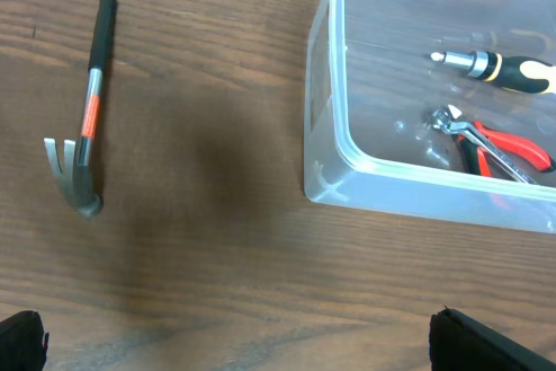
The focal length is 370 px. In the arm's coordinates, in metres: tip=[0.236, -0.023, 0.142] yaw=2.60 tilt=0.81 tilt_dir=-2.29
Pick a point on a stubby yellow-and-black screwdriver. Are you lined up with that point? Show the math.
Stubby yellow-and-black screwdriver: at (519, 73)
Going straight down, the gripper lands at: (205, 328)
Gap right in the image: about 0.272 m
Gap up in the image: about 0.219 m
Image right, in the arm's axes = (cos(yaw), sin(yaw)) = (cos(2.60), sin(2.60)) = (-0.857, 0.516)
Image up, in the arm's axes = (-sin(yaw), cos(yaw)) = (-0.516, -0.857)
Move = gap right * image right + gap up * image up = 0.272 * (-0.857, 0.516) + 0.219 * (-0.516, -0.857) = (-0.346, -0.047) m
Target = tip + move = (0.236, -0.023) + (-0.346, -0.047) = (-0.110, -0.070) m
Length of the move = sqrt((-0.346)^2 + (-0.047)^2) = 0.349 m
Lined up (within 0.02 m)? 0.349 >= 0.02, so no
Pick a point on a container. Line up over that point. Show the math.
Container: at (384, 164)
Going straight down, the gripper lands at: (205, 328)
Gap right in the image: about 0.080 m
Gap up in the image: about 0.080 m
Image right, in the arm's axes = (cos(yaw), sin(yaw)) = (cos(2.60), sin(2.60)) = (-0.857, 0.516)
Image up, in the arm's axes = (-sin(yaw), cos(yaw)) = (-0.516, -0.857)
Move = gap right * image right + gap up * image up = 0.080 * (-0.857, 0.516) + 0.080 * (-0.516, -0.857) = (-0.110, -0.027) m
Target = tip + move = (0.236, -0.023) + (-0.110, -0.027) = (0.126, -0.050) m
Length of the move = sqrt((-0.110)^2 + (-0.027)^2) = 0.113 m
Lined up before the move (within 0.02 m)? 0.113 >= 0.02, so no
